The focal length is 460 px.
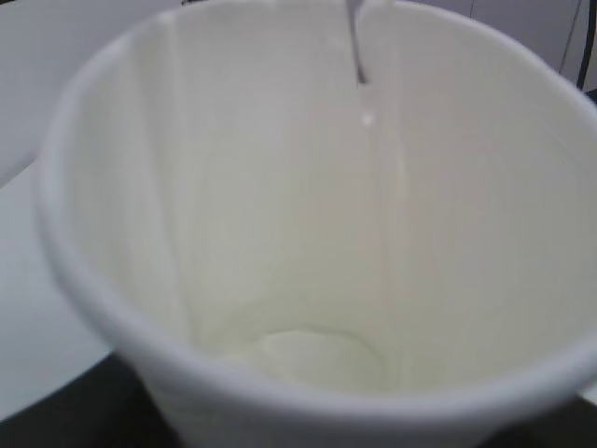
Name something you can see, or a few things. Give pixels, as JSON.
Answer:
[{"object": "little water", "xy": [317, 353]}]

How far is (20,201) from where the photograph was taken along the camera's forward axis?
1.697 feet

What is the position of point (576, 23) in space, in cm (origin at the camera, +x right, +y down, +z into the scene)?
(68.4, -45.5, 113.7)

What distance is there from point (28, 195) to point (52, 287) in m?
0.176

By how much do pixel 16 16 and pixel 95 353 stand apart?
1.344 ft

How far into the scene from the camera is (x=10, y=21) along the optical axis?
520 mm

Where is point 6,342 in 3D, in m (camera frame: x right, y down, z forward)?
(-0.223, 0.102, 0.355)

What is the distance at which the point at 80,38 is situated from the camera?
23.94 inches

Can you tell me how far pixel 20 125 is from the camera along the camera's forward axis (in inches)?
22.54

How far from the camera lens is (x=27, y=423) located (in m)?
0.067

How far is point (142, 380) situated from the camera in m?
0.080

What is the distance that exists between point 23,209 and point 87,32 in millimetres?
259

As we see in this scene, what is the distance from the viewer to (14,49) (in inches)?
21.06

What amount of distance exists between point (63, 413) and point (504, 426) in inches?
2.57

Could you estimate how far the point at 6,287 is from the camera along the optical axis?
1.327 ft
